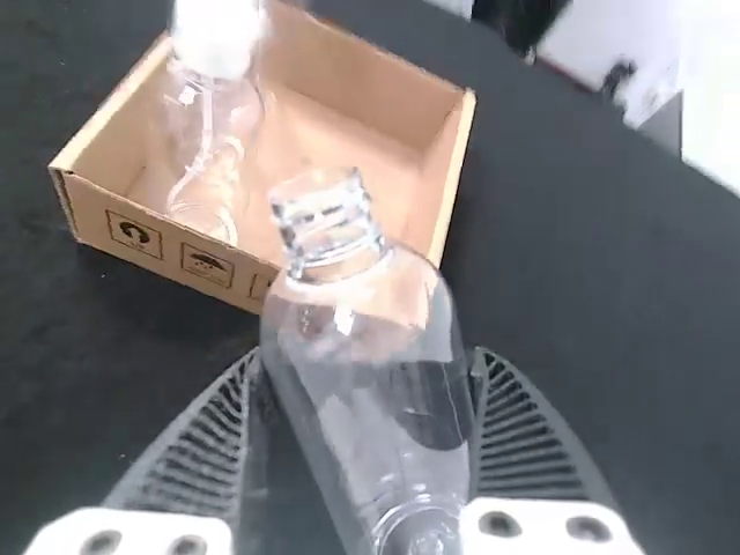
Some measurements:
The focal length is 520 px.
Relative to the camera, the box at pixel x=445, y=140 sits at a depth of 28.2 cm.
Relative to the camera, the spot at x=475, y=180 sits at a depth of 32.3 cm.
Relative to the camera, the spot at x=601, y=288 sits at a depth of 31.4 cm.
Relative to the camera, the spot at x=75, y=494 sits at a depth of 18.9 cm.
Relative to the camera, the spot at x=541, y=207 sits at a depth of 33.0 cm.
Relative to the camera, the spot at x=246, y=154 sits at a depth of 27.6 cm.
